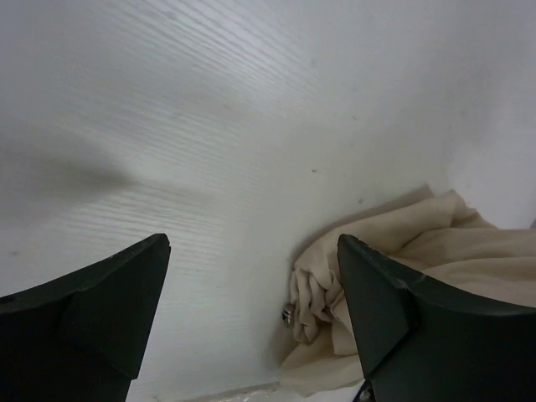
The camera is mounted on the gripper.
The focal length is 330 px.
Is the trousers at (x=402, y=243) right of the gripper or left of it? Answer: Right
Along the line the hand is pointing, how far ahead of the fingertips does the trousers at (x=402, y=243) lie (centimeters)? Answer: Approximately 8.4 centimeters
